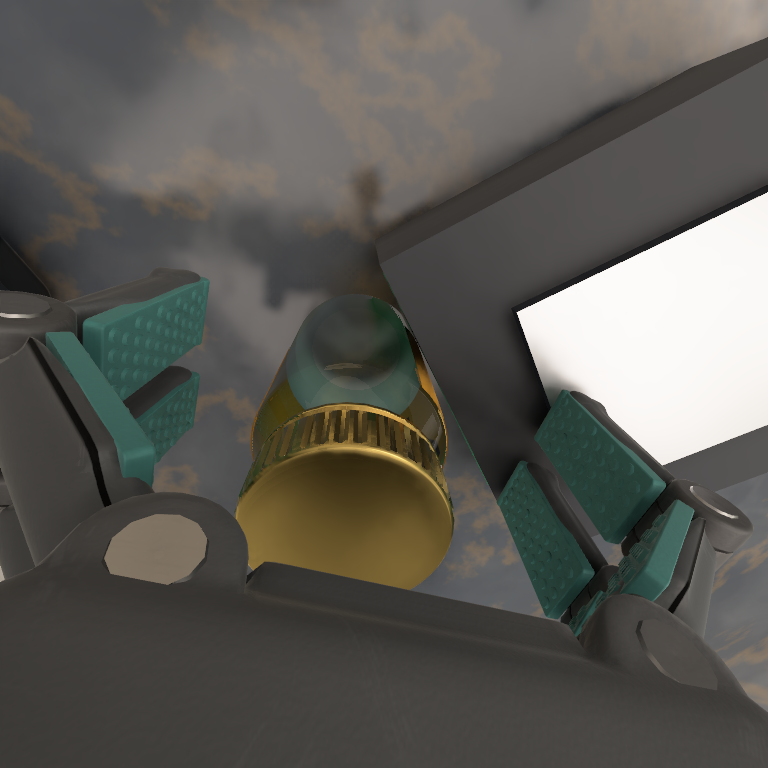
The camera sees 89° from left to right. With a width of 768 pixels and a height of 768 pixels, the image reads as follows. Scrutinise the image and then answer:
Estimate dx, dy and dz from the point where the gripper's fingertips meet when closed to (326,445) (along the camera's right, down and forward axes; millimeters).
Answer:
(-8, 5, -50)

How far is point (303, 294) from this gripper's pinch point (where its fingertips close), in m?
0.08

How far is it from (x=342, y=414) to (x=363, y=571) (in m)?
0.04

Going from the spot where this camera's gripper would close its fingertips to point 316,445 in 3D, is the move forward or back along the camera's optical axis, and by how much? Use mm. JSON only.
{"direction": "back", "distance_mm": 49}

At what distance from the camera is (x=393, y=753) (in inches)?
1.03

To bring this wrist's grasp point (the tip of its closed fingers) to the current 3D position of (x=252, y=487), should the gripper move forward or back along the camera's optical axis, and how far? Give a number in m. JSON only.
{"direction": "back", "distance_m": 0.046}

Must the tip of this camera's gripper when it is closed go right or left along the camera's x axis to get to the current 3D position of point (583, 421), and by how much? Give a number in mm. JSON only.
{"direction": "right", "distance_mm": 61}

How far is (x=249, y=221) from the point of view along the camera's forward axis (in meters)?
0.17

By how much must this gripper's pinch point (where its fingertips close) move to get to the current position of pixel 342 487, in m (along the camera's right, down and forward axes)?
(-0.006, 0.015, -0.045)

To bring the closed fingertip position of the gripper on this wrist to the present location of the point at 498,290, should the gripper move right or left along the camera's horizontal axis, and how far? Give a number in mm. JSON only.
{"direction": "right", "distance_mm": 38}

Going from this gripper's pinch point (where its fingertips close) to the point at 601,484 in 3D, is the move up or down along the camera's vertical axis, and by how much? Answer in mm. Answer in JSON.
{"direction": "down", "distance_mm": 19}

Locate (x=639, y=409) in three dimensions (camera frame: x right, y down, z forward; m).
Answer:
(0.086, 0.009, 0.131)

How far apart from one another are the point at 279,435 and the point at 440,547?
0.153ft

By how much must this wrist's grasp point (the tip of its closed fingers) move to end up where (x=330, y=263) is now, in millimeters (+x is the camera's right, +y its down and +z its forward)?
(-21, -63, 50)

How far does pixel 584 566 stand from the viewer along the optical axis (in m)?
0.10

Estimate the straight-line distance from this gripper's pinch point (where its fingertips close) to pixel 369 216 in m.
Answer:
0.09

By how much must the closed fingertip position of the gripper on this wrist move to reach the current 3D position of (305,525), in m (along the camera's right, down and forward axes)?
(-0.014, 0.025, -0.041)

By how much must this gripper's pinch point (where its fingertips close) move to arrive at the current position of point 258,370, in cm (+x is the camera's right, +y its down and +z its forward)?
(-6.1, -1.4, 7.1)

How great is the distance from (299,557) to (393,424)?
0.126ft

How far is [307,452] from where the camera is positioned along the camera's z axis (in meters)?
0.08
